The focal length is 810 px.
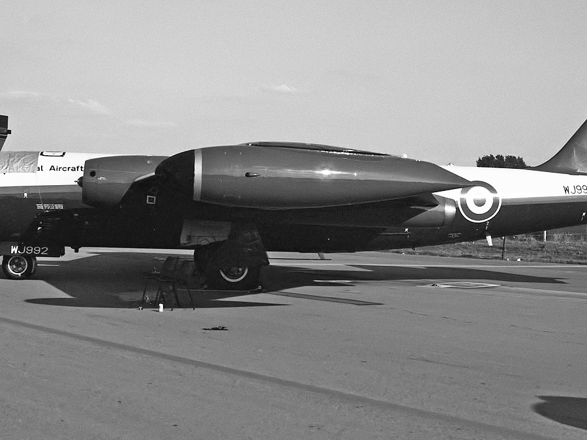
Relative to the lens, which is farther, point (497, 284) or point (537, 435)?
point (497, 284)

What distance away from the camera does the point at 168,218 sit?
53.1ft

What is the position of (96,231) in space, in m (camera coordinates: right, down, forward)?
(-4.01, 0.23, 16.50)

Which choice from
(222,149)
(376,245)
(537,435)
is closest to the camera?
(537,435)

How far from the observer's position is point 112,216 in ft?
53.6

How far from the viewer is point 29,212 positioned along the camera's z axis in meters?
16.8

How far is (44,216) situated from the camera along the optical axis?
16.8 metres

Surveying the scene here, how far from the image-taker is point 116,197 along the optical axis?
51.4ft

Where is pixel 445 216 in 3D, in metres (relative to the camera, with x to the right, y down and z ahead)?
(3.19, -0.08, 16.93)

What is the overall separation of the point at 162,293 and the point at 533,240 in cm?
2789

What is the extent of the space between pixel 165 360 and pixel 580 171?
1345cm

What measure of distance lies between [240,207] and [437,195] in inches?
184

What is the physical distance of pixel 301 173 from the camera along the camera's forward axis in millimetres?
14447

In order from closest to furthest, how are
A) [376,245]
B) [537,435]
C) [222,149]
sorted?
[537,435], [222,149], [376,245]

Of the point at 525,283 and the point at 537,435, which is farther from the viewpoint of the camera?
the point at 525,283

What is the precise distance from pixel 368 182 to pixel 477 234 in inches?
169

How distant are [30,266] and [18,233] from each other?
0.73 m

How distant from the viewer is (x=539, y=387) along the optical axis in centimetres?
750

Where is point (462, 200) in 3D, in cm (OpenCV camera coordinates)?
(362, -42, 1719)

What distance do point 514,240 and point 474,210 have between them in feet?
74.1

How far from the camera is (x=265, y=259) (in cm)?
1567

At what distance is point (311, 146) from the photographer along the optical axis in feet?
51.4
